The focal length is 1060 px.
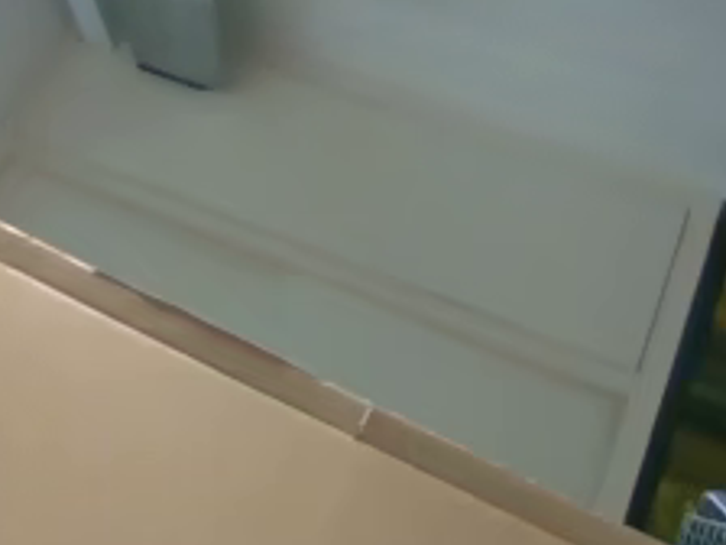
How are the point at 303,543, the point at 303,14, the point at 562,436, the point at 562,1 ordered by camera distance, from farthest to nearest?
the point at 303,14, the point at 562,436, the point at 562,1, the point at 303,543

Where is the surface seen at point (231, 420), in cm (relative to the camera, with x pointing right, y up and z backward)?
(-11.6, -12.7, -92.0)

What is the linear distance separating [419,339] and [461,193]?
442 millimetres

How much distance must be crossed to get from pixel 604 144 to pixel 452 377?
0.753m

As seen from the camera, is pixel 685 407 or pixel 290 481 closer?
pixel 290 481

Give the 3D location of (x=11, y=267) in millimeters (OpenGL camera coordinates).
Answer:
(-330, 5, -961)

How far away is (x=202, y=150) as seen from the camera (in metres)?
3.069

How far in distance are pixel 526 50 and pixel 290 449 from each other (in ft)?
6.451

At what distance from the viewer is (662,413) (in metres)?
2.697

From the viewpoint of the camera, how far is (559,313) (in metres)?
2.847

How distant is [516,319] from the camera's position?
284.4cm

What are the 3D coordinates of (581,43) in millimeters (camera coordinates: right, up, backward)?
(525, 558, -2574)

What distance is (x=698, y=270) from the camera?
284.1 cm

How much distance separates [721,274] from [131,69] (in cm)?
179.5

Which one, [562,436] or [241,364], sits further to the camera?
[562,436]

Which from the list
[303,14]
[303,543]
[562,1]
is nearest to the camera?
[303,543]

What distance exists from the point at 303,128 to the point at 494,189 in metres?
0.583

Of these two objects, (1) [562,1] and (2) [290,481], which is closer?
(2) [290,481]

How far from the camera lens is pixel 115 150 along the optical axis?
10.108 feet

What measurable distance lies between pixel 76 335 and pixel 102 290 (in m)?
0.048

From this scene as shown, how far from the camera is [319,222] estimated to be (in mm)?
2969

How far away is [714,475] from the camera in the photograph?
2.718 meters

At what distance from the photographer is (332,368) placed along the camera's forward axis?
2815 millimetres
